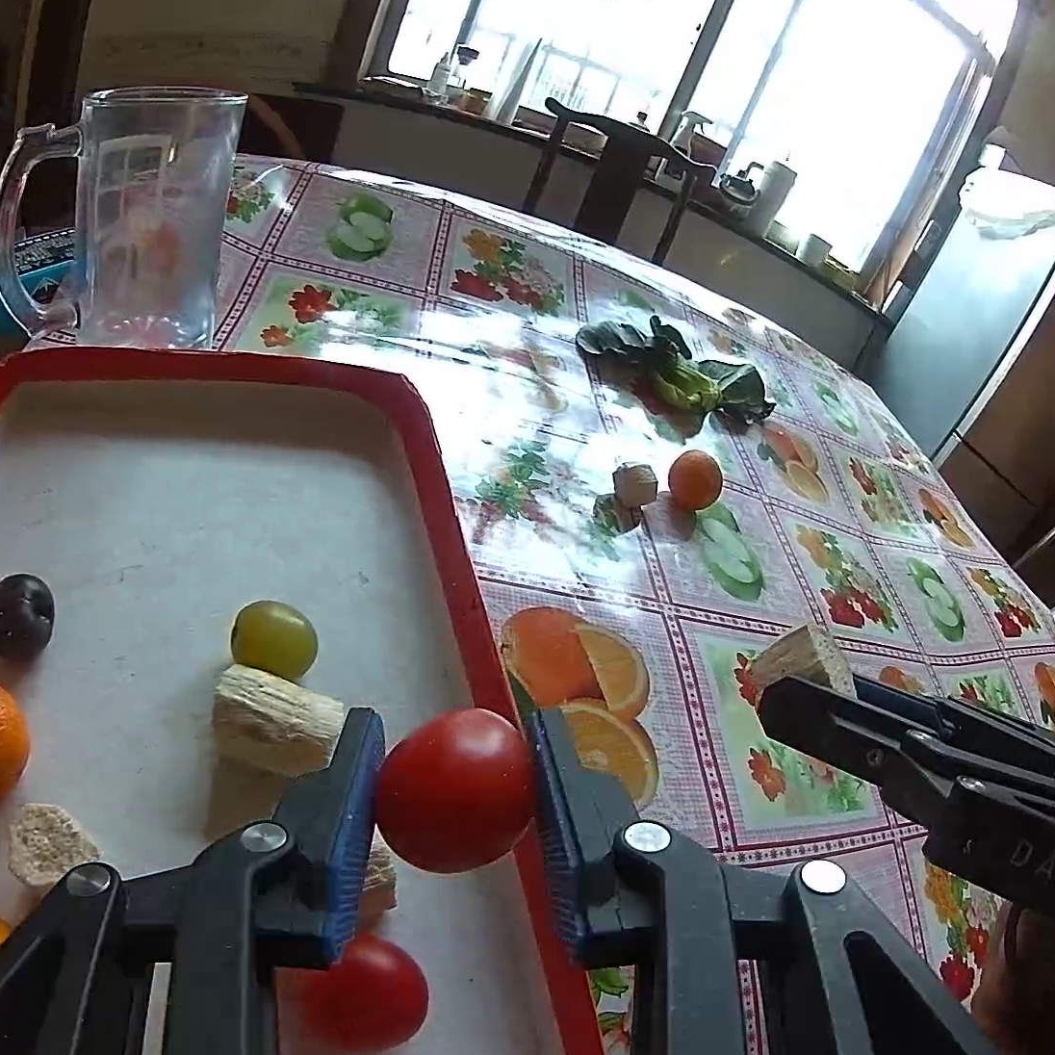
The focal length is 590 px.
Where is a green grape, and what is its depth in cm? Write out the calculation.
Pixel: (270, 632)
Edge pixels: (233, 624), (317, 652)
Apparent size = sqrt((317 - 233)^2 + (652 - 624)^2) = 89 px
Physical size: about 2.8 cm
Distance = focal length * physical size / apparent size = 590 * 2.8 / 89 = 18.6 cm
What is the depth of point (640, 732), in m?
0.220
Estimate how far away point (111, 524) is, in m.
0.206
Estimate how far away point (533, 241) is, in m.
0.466
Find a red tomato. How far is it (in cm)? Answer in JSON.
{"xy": [458, 784], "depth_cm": 10.0}
